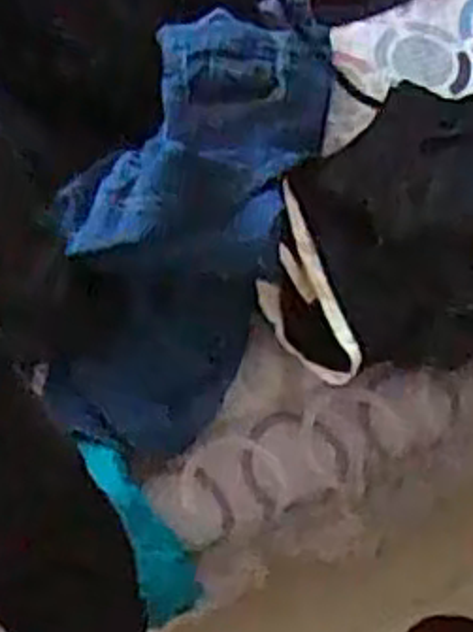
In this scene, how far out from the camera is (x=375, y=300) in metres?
0.986

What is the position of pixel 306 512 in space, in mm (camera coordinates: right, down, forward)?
(62, 173, 969)

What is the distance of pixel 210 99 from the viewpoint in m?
1.054

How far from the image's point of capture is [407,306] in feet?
3.247

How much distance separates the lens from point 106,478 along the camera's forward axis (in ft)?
3.124

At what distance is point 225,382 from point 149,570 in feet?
0.573

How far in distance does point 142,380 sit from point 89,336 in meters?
0.059

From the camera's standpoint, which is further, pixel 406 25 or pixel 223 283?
pixel 406 25

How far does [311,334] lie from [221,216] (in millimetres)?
128

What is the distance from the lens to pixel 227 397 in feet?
3.201

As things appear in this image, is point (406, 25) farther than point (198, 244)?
Yes

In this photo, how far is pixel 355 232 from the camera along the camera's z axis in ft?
3.264

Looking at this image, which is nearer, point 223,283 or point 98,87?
point 223,283

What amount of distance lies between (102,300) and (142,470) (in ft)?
0.498

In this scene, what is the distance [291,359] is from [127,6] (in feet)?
1.318

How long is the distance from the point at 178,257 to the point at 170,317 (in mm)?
54

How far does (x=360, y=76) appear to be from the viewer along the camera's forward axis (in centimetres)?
114.2

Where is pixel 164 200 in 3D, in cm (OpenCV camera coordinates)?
(-6.0, -9.7, 93.6)

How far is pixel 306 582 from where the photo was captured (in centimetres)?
138.9

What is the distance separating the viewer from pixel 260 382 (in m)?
0.976

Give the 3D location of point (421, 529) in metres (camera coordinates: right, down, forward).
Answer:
(0.205, 0.236, 1.209)
